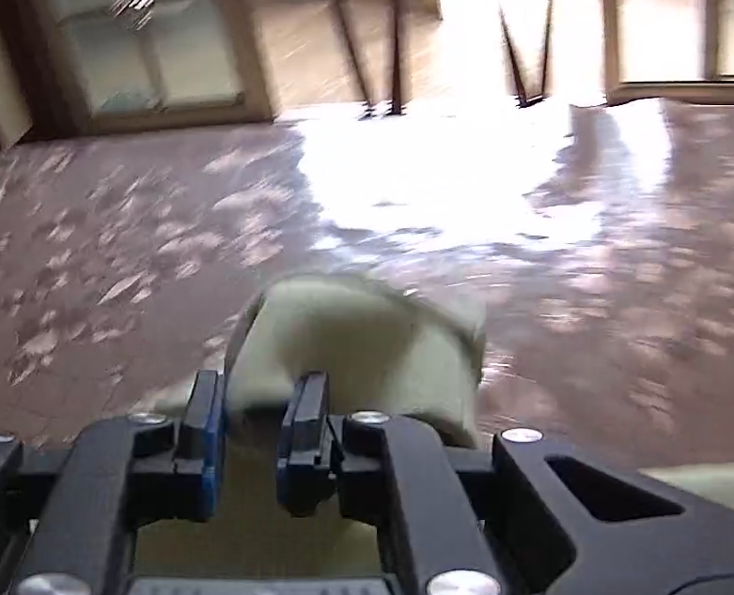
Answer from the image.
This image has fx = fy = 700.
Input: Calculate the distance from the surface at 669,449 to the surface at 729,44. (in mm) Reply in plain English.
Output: distance from the surface at 669,449 to the surface at 729,44 is roughly 2232 millimeters
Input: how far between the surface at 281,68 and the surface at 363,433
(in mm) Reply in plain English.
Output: A straight line from the surface at 281,68 to the surface at 363,433 would be 2754 millimeters long.
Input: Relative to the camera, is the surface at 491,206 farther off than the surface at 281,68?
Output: No.
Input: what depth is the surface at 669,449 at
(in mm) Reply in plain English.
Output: The surface at 669,449 has a depth from the camera of 328 millimeters.
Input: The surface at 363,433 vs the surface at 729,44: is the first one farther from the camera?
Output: No.
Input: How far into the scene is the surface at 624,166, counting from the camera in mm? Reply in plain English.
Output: From the look of it, the surface at 624,166 is 527 millimeters from the camera.
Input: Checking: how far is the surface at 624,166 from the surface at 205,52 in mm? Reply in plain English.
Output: The surface at 624,166 and the surface at 205,52 sit about 2215 millimeters from each other.
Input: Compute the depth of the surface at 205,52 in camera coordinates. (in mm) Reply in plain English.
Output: Seen from the camera, the surface at 205,52 lies at a depth of 2427 millimeters.
